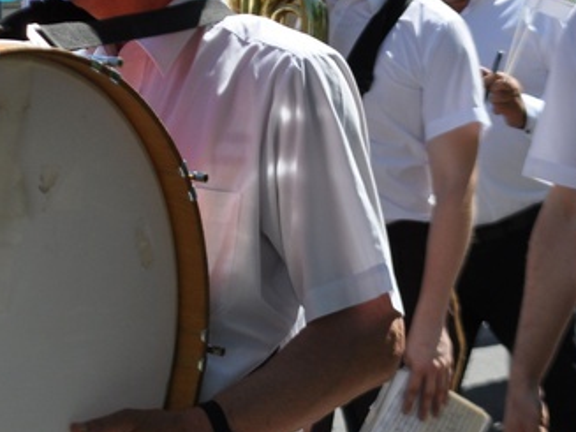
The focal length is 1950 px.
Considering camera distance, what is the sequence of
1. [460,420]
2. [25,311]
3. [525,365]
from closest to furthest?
1. [25,311]
2. [525,365]
3. [460,420]

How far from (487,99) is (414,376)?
4.55 ft

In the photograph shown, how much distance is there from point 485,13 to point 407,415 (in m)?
2.03

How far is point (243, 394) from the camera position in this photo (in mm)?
2462

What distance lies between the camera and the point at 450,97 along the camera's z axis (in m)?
4.72

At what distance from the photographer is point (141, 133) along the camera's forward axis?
2402 mm

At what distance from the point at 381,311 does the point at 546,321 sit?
1.34m

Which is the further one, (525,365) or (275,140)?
(525,365)

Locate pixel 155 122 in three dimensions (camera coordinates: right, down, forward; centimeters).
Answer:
(-16, -11, 238)

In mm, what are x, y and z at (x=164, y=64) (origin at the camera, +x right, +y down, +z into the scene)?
(-168, -206, 2645)

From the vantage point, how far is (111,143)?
2396mm

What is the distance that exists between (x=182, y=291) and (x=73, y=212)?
0.21 meters

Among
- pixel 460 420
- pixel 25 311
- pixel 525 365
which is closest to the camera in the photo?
pixel 25 311

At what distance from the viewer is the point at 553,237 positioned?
3.85 metres

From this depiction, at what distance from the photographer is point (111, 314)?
2.45 meters

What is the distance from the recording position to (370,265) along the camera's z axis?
2533 mm

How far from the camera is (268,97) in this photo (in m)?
2.55

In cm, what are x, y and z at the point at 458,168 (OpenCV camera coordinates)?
(40, -11, 461)

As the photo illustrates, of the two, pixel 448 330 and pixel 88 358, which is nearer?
pixel 88 358

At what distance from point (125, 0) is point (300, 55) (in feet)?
0.82

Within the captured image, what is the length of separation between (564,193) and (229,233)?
54.3 inches

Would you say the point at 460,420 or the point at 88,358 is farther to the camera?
the point at 460,420

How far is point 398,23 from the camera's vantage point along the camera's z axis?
4825 millimetres
